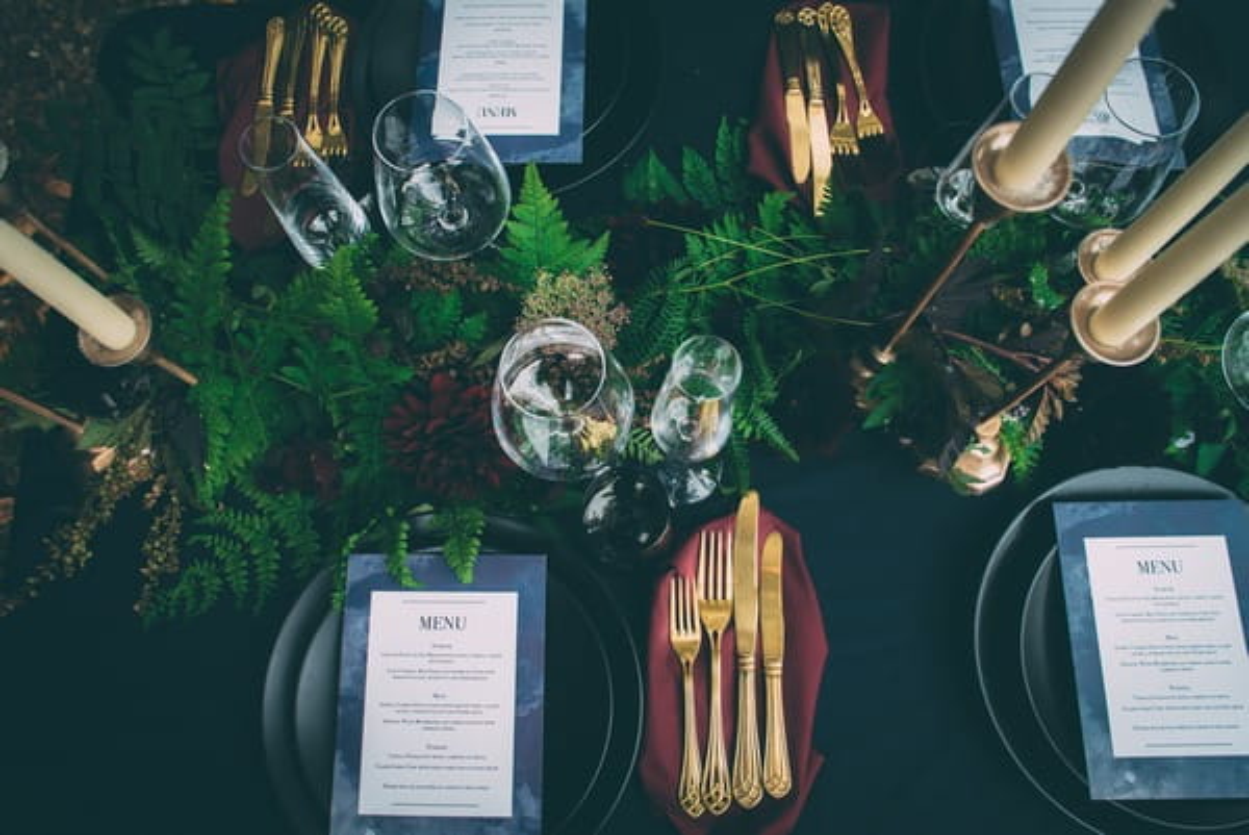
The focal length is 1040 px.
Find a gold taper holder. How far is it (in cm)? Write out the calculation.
Location: (983, 217)
Endpoints: (864, 377), (1062, 153)
Size in the image = sqrt((1062 - 864)^2 + (377 - 153)^2) = 299 px
Physical size: about 16.5 cm
Depth = focal length * physical size / size in the image = 1040 * 16.5 / 299 = 57.4 cm
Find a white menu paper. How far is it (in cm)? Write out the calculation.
Location: (440, 704)
Endpoints: (431, 817), (446, 594)
Size in the image = sqrt((446 - 431)^2 + (817 - 594)^2) = 224 px
Physical size: about 16.3 cm
Depth = focal length * physical size / size in the image = 1040 * 16.3 / 224 = 75.7 cm
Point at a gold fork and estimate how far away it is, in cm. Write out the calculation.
Location: (715, 627)
Endpoints: (715, 532), (717, 813)
Size in the image = sqrt((717 - 715)^2 + (813 - 532)^2) = 281 px
Physical size: about 20.8 cm
Depth = focal length * physical size / size in the image = 1040 * 20.8 / 281 = 77.0 cm
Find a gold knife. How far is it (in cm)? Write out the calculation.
Location: (746, 652)
Endpoints: (746, 494), (746, 806)
Size in the image = 806 - 494 = 312 px
Physical size: about 22.7 cm
Depth = focal length * physical size / size in the image = 1040 * 22.7 / 312 = 75.7 cm
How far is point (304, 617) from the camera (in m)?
0.783
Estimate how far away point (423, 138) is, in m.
0.766
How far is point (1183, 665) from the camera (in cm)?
74.3
